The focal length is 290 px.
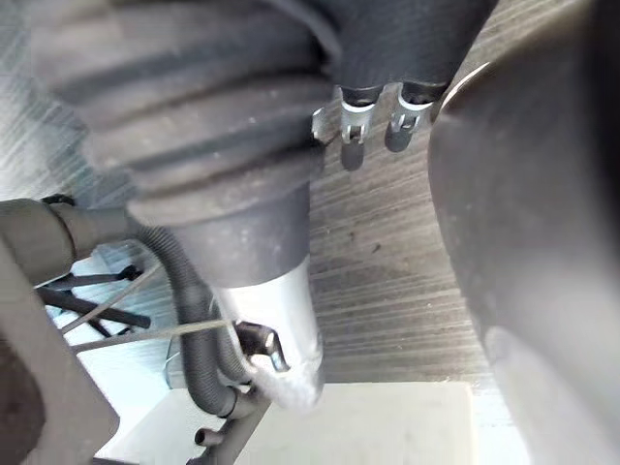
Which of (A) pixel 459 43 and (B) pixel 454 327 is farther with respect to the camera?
(B) pixel 454 327

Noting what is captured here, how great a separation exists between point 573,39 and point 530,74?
17 millimetres

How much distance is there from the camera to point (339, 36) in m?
0.073

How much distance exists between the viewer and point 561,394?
0.369 feet

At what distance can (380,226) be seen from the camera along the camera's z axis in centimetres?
64.8

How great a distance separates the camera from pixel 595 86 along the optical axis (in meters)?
0.100

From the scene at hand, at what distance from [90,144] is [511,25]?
650mm

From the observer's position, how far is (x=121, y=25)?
0.146ft

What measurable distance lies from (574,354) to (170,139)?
145 millimetres

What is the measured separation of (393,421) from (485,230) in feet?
2.495

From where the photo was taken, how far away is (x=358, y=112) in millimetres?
160

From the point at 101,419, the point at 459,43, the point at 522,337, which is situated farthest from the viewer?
the point at 101,419

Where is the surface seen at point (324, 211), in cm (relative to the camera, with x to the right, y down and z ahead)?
(4.9, -7.2, 68.1)

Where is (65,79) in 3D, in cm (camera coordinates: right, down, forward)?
(-4.6, -3.1, 5.5)

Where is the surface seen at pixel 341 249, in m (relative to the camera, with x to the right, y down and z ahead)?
(0.092, 0.016, 0.696)

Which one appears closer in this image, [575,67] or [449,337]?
[575,67]

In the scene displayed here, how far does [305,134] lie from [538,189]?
0.338ft

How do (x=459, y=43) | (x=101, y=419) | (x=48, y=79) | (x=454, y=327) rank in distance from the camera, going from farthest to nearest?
(x=454, y=327)
(x=101, y=419)
(x=459, y=43)
(x=48, y=79)

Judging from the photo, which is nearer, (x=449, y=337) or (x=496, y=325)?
(x=496, y=325)

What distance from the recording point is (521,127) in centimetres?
12.2

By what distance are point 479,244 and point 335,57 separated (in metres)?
0.116

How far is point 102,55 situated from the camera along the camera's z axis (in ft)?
0.155

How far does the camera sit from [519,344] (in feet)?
0.413
